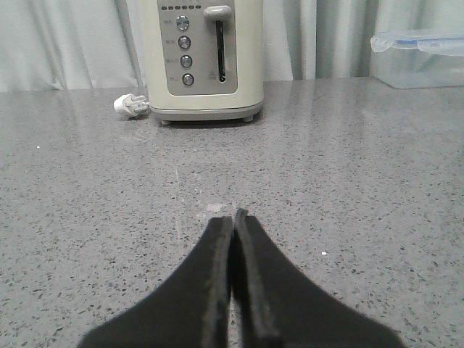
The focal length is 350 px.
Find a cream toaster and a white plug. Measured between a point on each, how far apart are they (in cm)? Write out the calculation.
Cream toaster: pixel (203, 61), depth ≈ 40.8 cm
White plug: pixel (131, 105), depth ≈ 48.1 cm
Difference across the image ≈ 11.0 cm
Depth difference = 48.1 − 40.8 = 7.3 cm
Distance = √(difference across the image² + depth difference²) = √(11.0² + 7.3²) = 13.2 cm
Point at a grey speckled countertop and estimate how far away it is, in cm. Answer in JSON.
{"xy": [347, 182], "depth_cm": 30.9}
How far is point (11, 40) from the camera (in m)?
0.648
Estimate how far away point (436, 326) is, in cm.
17.5
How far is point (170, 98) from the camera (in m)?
0.430
